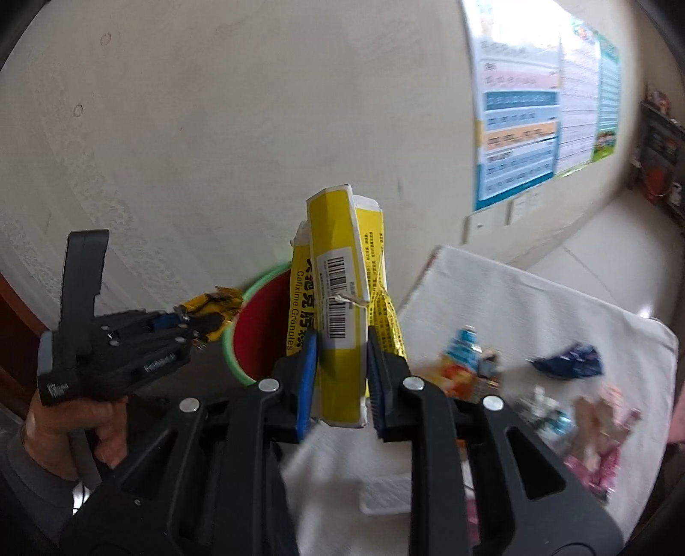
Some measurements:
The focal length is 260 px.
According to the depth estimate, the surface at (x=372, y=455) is 0.236 m from the camera.
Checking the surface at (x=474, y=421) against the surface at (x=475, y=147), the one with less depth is the surface at (x=474, y=421).
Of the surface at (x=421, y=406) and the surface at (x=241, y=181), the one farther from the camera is the surface at (x=241, y=181).
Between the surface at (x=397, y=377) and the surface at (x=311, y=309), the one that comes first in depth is the surface at (x=397, y=377).
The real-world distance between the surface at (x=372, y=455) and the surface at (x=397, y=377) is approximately 0.230 m.
